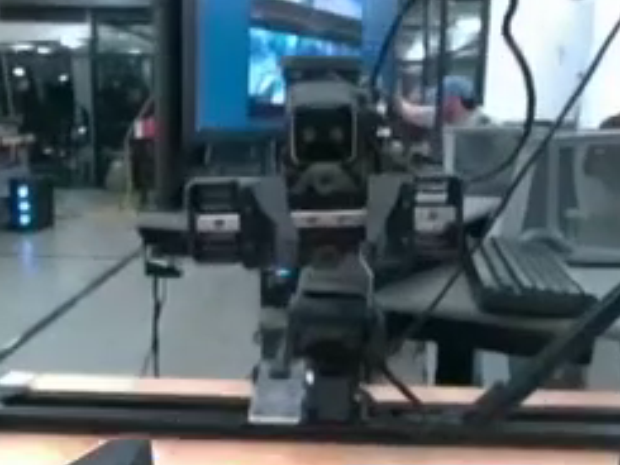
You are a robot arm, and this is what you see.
For this image, determine the depth of the surface at column 408, row 284. ~1.18 metres
Judge whether the surface at column 565, row 408 lies more than 2 metres away from the camera. Nope
How far is the surface at column 178, row 312 from me, looking through this camera? ~3.92 metres
I want to know how far the surface at column 29, row 183 is from the camera. ~5.95 metres
What's farther from the viewpoint: the surface at column 201, row 344 or the surface at column 8, row 312? The surface at column 8, row 312
Could you tell me how far apart the surface at column 29, row 183 and the surface at column 408, row 284 really are? ~5.26 metres
Quick one: depth of the surface at column 449, row 342? ~1.08 metres
In three-dimensional space, how far apart are the surface at column 178, row 312 and the surface at column 449, row 342? ~2.97 metres
